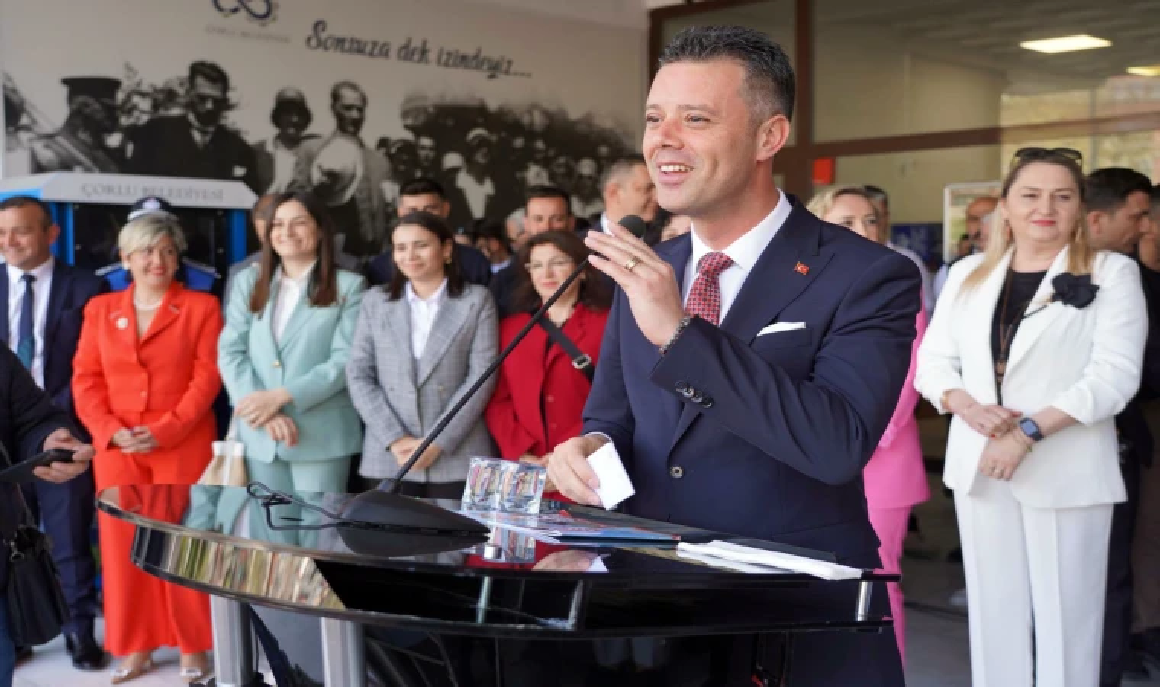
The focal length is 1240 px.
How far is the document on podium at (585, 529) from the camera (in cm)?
166.3
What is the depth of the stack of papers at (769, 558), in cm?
145.1
